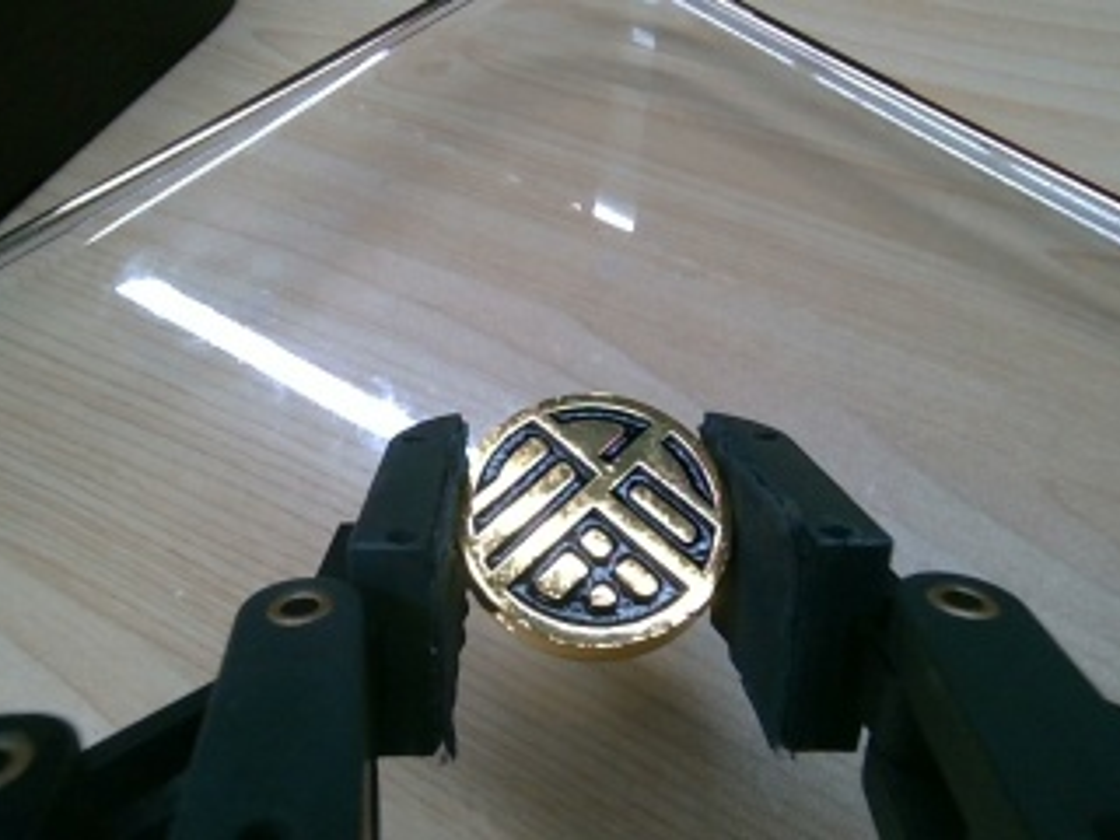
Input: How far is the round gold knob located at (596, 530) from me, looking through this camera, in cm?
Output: 8.5 centimeters.
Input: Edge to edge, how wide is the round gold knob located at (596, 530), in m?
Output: Something like 0.029 meters.
